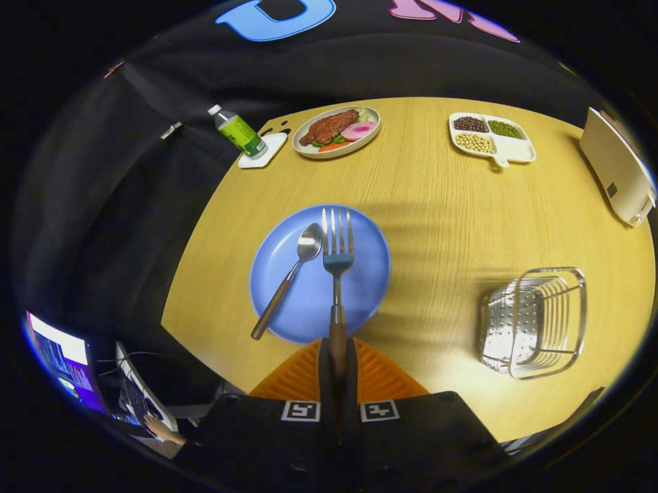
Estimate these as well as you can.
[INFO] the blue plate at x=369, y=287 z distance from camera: 25.8 cm.
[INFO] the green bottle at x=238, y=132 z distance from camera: 44.4 cm.
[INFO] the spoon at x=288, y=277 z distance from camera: 29.7 cm.
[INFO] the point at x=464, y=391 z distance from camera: 15.9 cm.
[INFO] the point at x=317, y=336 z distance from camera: 25.3 cm.
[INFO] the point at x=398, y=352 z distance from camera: 21.6 cm.
